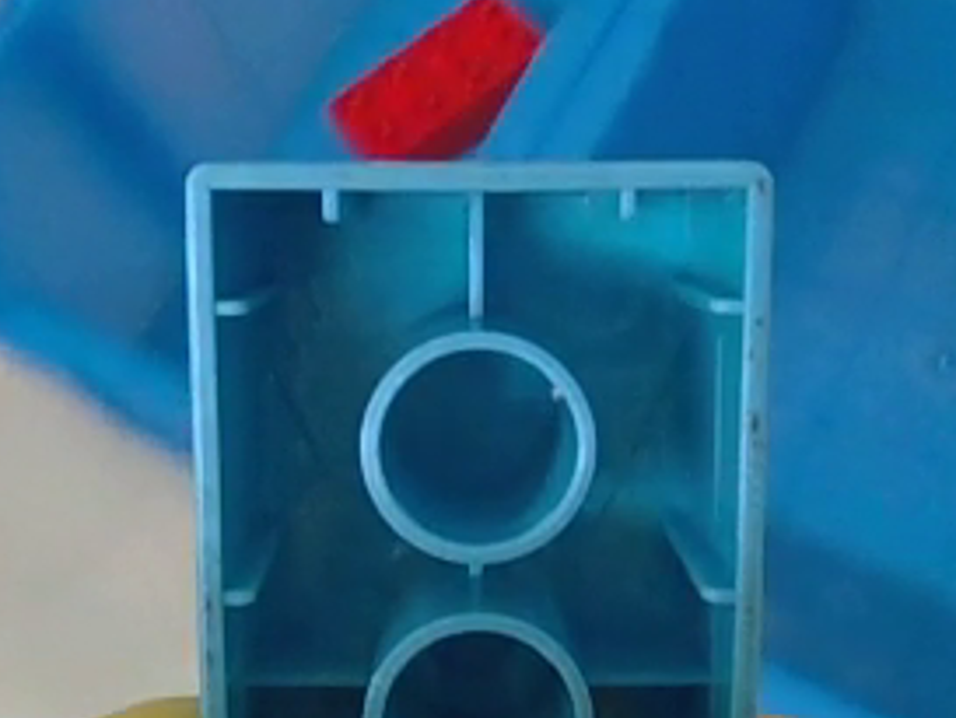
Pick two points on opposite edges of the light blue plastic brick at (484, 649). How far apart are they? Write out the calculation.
Physical size ≈ 3.1 cm
Edges: (204, 649), (758, 649)
Apparent size = 758 - 204 = 554 px
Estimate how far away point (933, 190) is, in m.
0.375
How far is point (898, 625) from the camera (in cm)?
32.6
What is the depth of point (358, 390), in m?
0.088
